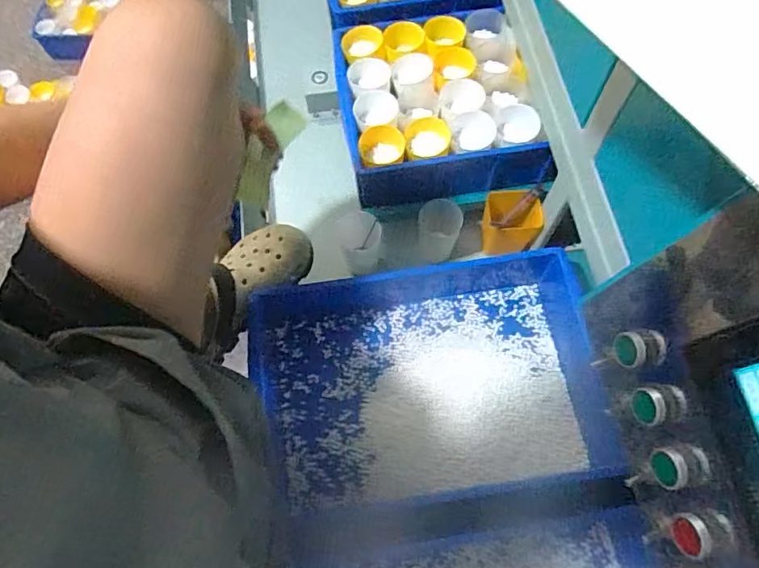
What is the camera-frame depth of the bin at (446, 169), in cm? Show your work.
Opposite edges: (346, 142), (548, 142)
Actual span across the line of sight ≈ 30.5 cm
Span in the image = 548 - 346 = 202 px
Focal length ≈ 500 px
Distance = focal length · actual span / span in the image = 500 · 30.5 / 202 = 75.5 cm
